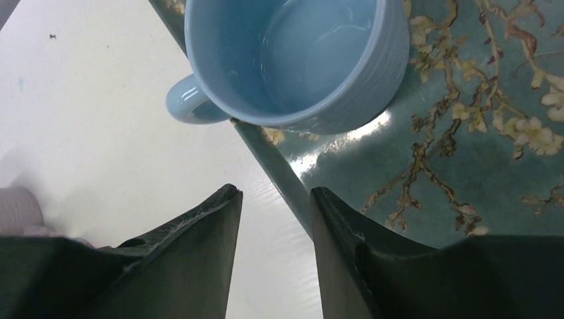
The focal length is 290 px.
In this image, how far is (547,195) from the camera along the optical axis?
153mm

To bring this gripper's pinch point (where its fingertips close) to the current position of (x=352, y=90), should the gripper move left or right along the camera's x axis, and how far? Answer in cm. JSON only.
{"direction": "right", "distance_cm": 3.0}

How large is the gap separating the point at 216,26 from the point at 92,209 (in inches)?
10.87

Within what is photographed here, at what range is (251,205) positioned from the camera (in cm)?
23.4

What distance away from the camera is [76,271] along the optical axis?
0.116ft

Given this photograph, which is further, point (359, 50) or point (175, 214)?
point (175, 214)

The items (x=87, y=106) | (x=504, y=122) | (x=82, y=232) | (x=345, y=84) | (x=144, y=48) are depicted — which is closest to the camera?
(x=345, y=84)

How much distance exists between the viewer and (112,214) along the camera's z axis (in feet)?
1.000

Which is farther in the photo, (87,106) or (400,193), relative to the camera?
(87,106)

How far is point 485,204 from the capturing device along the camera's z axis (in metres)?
0.165

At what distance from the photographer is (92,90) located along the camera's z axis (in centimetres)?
30.1

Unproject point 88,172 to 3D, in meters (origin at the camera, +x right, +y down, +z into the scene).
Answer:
(-0.211, 0.016, 0.315)

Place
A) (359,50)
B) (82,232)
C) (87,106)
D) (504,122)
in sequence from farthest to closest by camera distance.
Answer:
1. (82,232)
2. (87,106)
3. (359,50)
4. (504,122)

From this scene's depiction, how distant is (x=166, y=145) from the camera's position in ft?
0.871

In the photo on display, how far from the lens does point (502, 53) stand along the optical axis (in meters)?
0.155

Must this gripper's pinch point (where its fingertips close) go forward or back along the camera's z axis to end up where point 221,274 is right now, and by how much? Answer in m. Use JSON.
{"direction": "back", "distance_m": 0.041}

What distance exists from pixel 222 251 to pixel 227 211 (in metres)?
0.016

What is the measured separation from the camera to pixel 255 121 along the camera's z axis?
0.403 feet

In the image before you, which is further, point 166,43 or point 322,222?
point 166,43

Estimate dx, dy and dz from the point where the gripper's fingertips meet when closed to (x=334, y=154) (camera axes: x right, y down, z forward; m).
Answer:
(0.040, -0.021, 0.048)

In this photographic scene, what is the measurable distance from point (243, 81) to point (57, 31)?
0.288m

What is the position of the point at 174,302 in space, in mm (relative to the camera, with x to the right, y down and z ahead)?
(-23, 32, 63)

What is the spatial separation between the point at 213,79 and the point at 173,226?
0.246ft

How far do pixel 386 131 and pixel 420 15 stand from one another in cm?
7.1

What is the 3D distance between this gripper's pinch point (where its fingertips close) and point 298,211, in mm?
55

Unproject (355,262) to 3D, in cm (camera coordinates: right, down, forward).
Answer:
(1.9, 2.5, 7.0)

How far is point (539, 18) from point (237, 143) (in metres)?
0.200
